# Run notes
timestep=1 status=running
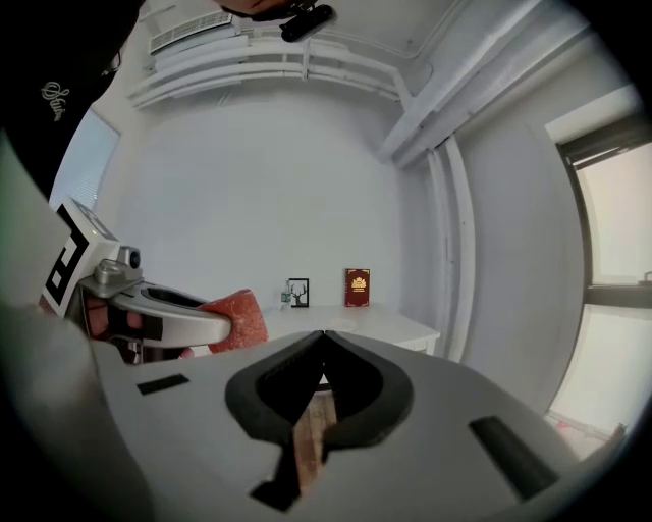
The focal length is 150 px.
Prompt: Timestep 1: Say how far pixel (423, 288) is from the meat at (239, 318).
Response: 1417 mm

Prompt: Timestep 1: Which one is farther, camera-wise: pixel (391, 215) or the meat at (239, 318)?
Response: pixel (391, 215)

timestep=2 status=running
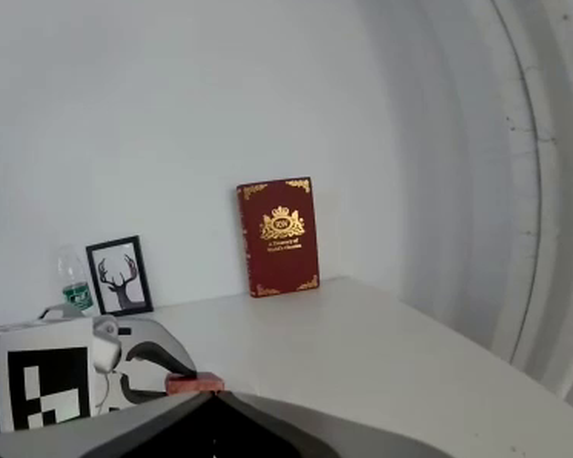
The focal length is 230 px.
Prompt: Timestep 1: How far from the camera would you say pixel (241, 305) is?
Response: 140 mm

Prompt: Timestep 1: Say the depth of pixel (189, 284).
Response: 898 mm

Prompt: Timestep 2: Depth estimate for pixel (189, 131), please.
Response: 523 mm

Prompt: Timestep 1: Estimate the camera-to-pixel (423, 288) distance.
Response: 1198 mm

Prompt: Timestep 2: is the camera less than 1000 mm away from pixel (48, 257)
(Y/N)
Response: Y

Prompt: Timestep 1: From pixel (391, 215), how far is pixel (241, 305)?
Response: 1268 mm

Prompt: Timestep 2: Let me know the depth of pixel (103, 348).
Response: 101 mm

